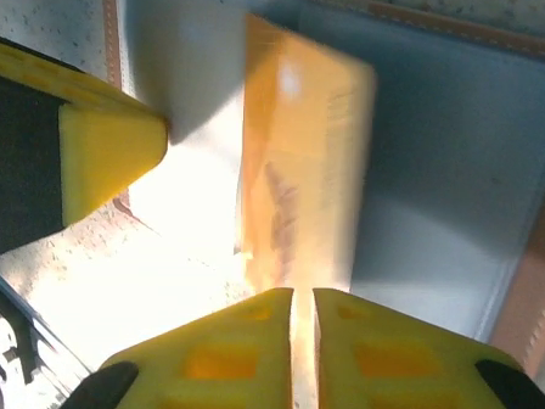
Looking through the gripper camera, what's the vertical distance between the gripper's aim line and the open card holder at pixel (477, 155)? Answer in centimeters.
Shift 2.4 cm up to line up.
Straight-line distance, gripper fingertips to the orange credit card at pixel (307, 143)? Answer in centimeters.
Approximately 3.8 cm.
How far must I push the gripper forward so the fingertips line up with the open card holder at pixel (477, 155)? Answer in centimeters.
Roughly 2.0 cm.
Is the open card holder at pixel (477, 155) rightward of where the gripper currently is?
Yes
